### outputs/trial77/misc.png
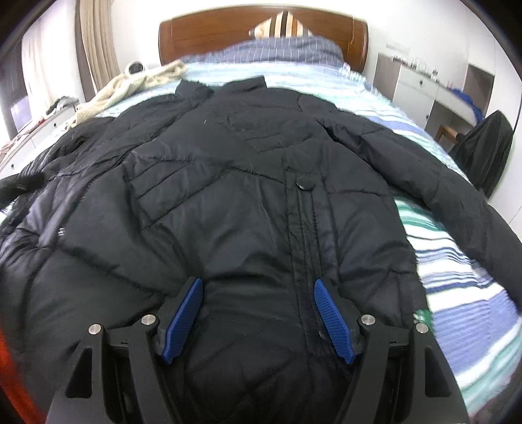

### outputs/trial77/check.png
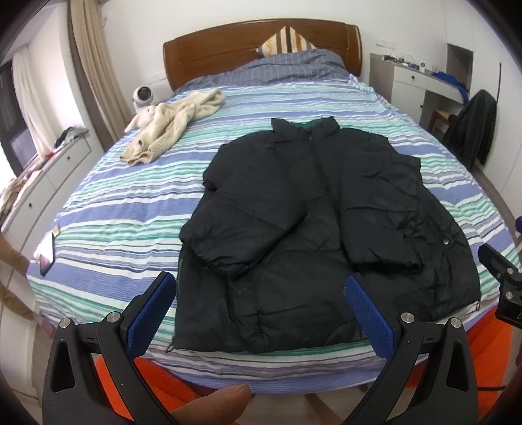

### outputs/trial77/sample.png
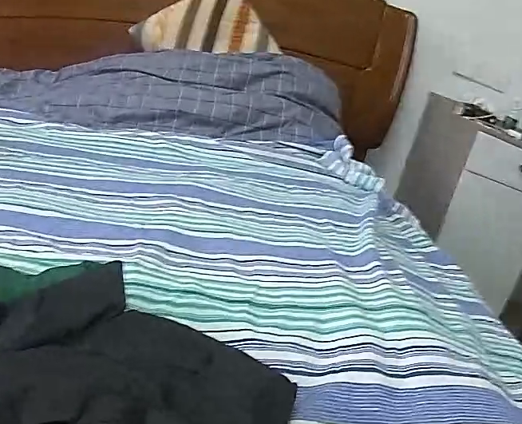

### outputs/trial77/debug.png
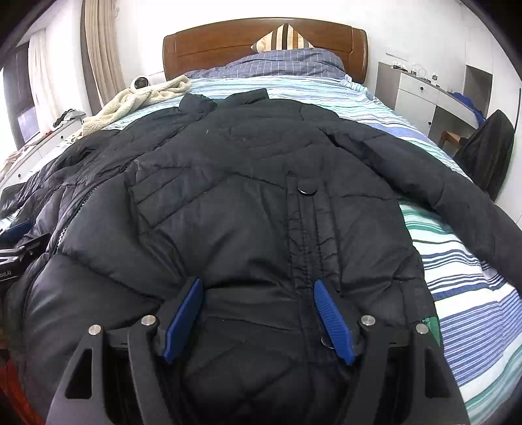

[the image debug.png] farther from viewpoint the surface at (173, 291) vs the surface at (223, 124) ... the surface at (223, 124)
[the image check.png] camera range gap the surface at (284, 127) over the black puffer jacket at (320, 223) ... 264mm
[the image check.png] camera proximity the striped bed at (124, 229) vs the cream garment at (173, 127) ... the striped bed
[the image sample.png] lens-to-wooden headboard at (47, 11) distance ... 1574mm
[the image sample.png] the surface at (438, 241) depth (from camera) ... 1675mm
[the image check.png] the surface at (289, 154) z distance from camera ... 485mm
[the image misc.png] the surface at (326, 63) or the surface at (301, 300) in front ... the surface at (301, 300)
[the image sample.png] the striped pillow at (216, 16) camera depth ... 1583mm
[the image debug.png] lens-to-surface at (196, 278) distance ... 105mm
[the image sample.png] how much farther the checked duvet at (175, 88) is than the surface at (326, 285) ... 796mm
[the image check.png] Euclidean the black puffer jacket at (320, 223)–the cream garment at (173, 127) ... 680mm
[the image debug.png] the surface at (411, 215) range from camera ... 154mm
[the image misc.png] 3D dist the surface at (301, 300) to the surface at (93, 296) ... 127mm
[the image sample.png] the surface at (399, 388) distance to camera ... 451mm
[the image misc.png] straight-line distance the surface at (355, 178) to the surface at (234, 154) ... 107mm
